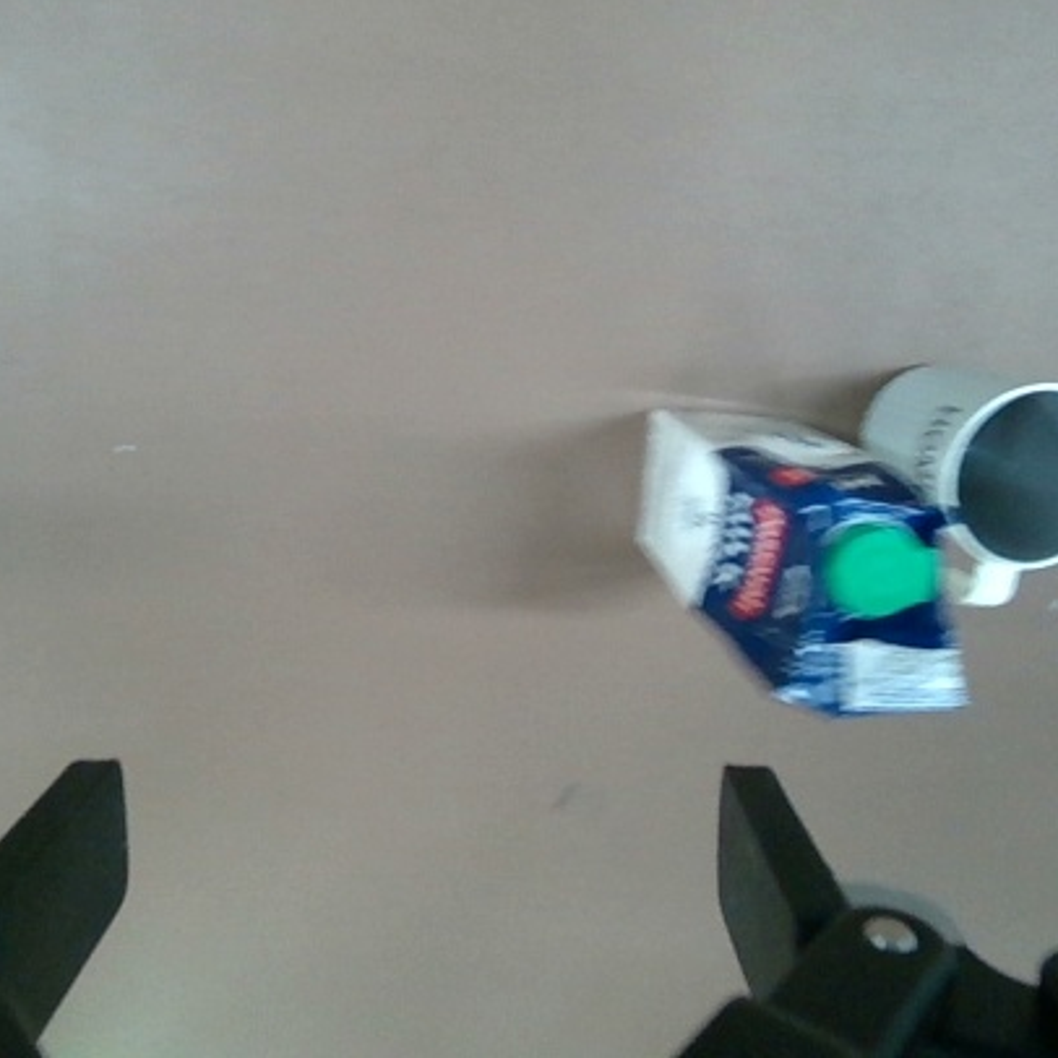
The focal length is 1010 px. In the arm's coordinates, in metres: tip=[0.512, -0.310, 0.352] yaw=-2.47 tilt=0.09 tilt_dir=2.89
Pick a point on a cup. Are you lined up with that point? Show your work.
Cup: pixel (1025, 465)
Spot straight below the gripper: (428, 458)
Error right in the picture ≈ 0.294 m
Error up in the picture ≈ -0.006 m
Picture right, in the arm's axes = (cos(yaw), sin(yaw)) = (cos(-2.47), sin(-2.47)) = (-0.783, -0.622)
Picture up, in the arm's axes = (-sin(yaw), cos(yaw)) = (0.622, -0.783)
Move = error right × picture right + error up × picture up = 0.294 × (-0.783, -0.622) + (-0.006) × (0.622, -0.783) = (-0.234, -0.178) m
New position = tip + move = (0.512, -0.310) + (-0.234, -0.178) = (0.278, -0.488) m
Length of the move = √((-0.234)² + (-0.178)²) = 0.294 m
Lined up (within 0.02 m)? 0.294 ≥ 0.02, so no
